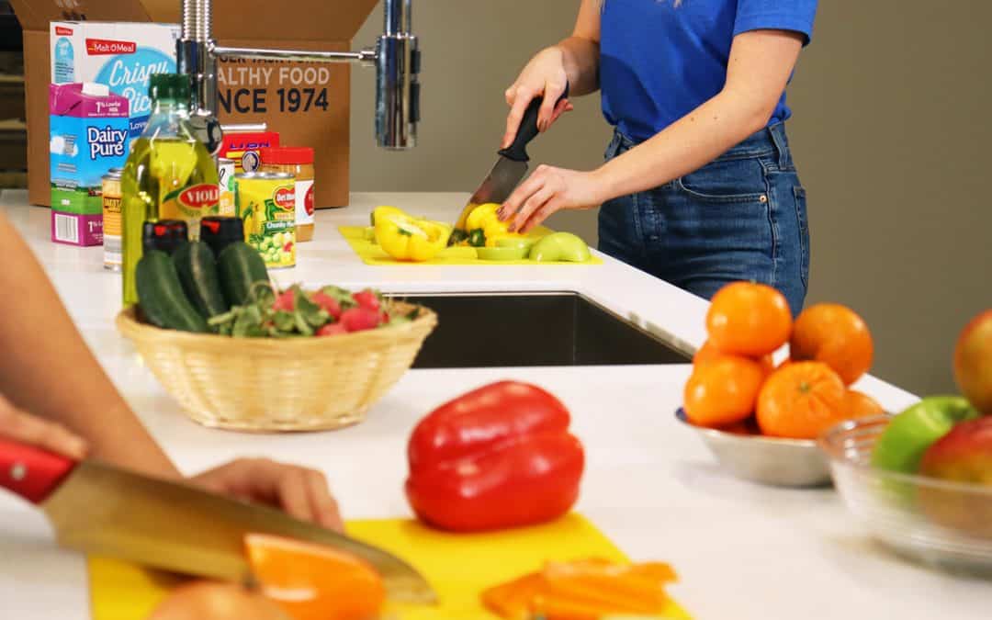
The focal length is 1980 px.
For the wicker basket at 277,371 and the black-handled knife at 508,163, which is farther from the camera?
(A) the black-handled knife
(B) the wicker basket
A
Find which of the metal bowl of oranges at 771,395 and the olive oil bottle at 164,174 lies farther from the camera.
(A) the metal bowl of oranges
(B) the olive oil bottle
B
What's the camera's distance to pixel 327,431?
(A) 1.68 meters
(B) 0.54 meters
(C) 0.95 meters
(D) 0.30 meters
A
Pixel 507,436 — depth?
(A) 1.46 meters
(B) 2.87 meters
A
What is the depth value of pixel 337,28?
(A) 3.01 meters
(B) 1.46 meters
A
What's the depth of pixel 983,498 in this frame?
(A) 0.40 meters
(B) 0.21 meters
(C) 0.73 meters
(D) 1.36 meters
D
